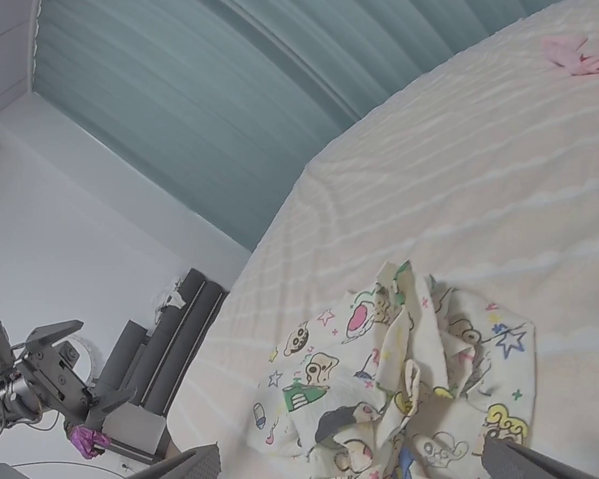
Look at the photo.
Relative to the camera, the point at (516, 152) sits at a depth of 300 millimetres.
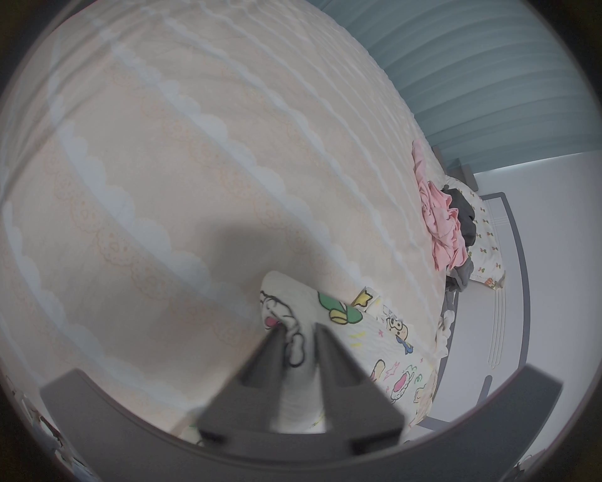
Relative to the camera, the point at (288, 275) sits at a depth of 115 millimetres.
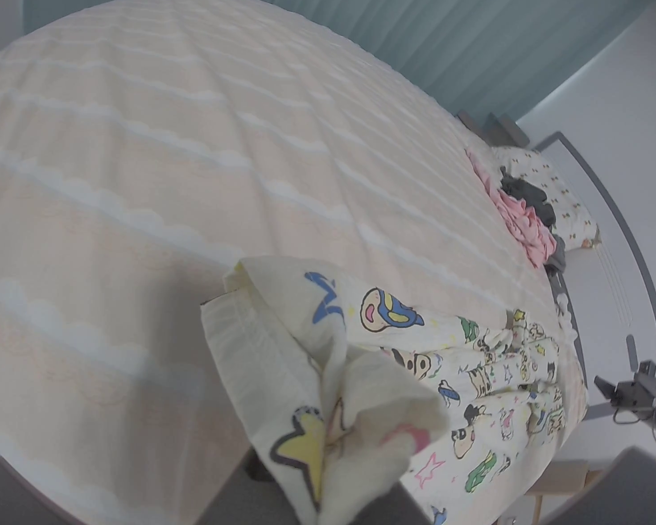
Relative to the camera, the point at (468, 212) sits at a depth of 403 millimetres.
